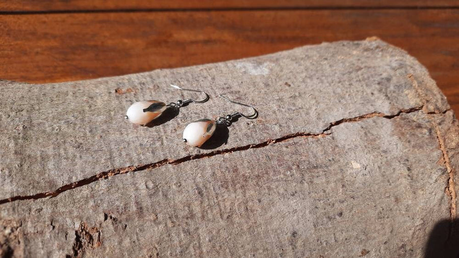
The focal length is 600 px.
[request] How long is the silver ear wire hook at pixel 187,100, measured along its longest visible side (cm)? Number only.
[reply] 2.0
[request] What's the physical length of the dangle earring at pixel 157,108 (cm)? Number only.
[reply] 3.8
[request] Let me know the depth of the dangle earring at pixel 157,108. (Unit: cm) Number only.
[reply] 27.2
